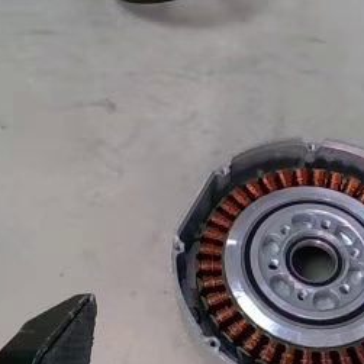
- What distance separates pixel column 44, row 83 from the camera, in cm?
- roughly 26.4 centimetres
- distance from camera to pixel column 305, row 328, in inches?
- roughly 6.7 inches
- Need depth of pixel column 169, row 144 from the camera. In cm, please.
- roughly 24.0 centimetres
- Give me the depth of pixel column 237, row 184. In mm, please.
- roughly 204 millimetres
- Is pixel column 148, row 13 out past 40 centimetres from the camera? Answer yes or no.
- no
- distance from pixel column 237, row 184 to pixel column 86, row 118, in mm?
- roughly 81 millimetres
